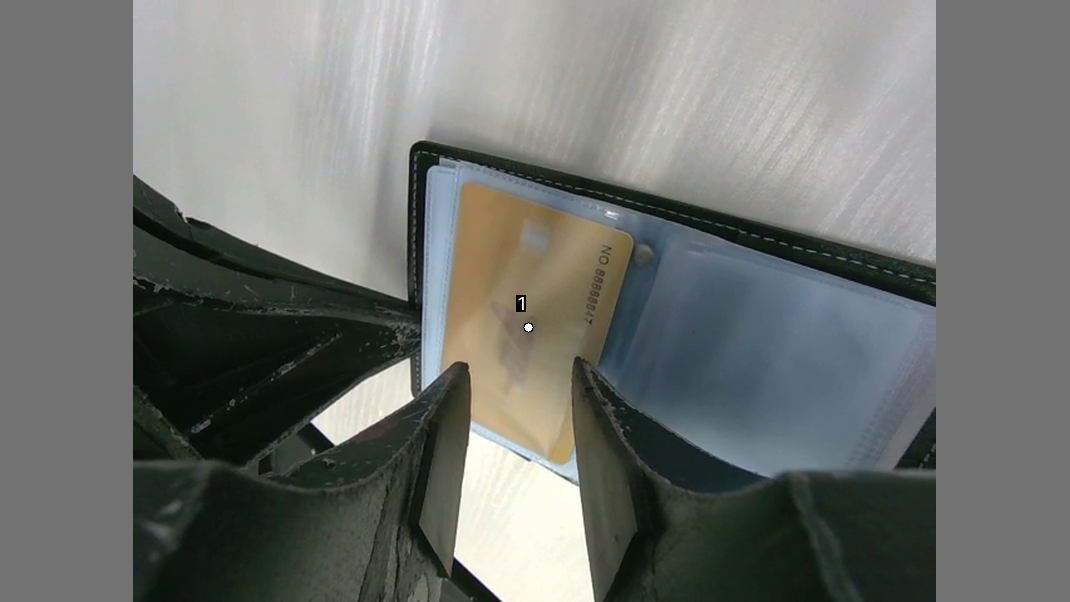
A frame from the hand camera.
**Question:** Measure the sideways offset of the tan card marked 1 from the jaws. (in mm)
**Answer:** Right by 2 millimetres

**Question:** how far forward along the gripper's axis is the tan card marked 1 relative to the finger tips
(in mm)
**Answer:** About 15 millimetres

